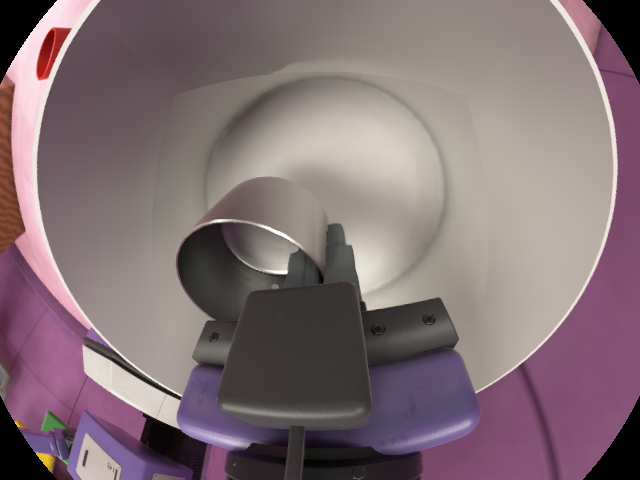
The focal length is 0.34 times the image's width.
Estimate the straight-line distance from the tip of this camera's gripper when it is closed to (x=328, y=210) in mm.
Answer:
107

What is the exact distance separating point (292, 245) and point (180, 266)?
0.097 meters

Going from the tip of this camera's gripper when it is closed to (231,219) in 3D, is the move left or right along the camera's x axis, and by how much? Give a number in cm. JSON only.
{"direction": "left", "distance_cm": 4.4}

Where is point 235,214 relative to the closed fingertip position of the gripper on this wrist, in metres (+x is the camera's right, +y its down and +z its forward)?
(-0.044, -0.013, -0.062)

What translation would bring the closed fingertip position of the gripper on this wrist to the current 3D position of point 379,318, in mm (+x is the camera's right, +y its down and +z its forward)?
(17, 25, -91)

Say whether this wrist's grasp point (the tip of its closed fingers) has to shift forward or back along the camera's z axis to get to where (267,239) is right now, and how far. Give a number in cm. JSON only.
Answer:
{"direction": "forward", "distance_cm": 2.7}

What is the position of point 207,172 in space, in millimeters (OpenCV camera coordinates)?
(-133, -80, 222)

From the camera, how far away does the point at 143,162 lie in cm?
10.4

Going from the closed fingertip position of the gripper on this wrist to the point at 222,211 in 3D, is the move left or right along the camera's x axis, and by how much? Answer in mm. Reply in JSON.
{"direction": "left", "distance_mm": 53}

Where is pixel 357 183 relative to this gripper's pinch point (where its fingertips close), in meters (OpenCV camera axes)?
(0.040, -0.066, 0.081)

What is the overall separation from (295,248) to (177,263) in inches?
4.03

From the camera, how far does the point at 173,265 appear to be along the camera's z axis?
0.183 metres

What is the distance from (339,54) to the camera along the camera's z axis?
104 millimetres

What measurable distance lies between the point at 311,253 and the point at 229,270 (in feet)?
0.361

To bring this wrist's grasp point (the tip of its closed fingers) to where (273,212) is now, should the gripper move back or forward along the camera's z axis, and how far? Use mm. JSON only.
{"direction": "back", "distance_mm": 52}

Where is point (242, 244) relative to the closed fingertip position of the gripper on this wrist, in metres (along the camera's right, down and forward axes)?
(-0.075, 0.003, 0.031)

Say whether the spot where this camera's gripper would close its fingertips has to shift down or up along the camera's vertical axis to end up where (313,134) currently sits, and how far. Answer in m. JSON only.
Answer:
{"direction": "up", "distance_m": 0.113}

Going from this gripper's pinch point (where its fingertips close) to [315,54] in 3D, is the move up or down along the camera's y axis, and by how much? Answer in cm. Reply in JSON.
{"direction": "up", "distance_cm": 12.4}

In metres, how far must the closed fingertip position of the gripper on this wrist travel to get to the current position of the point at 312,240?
0.047

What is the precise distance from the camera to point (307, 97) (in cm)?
18.7
